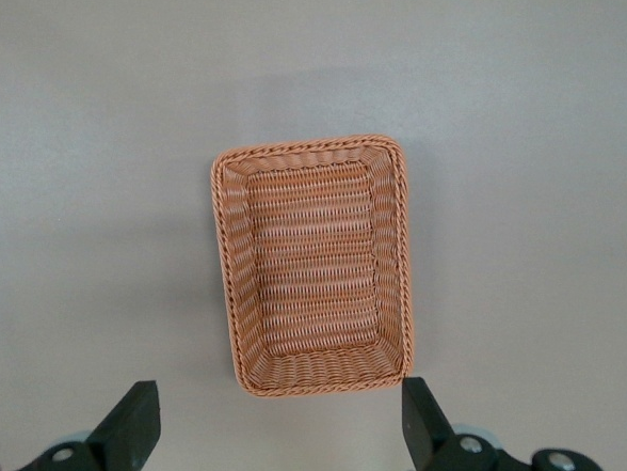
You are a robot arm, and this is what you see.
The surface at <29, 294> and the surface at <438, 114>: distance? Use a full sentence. The distance separating the surface at <29, 294> and the surface at <438, 114> is roughly 65.1 cm.
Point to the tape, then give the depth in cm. I don't see any tape in this image.
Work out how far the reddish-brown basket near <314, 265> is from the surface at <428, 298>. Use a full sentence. Going straight from the reddish-brown basket near <314, 265> to the surface at <428, 298> covers 17.5 cm.
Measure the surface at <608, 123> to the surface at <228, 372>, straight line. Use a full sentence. The segment joining the surface at <608, 123> and the surface at <228, 372> has a length of 64.8 cm.
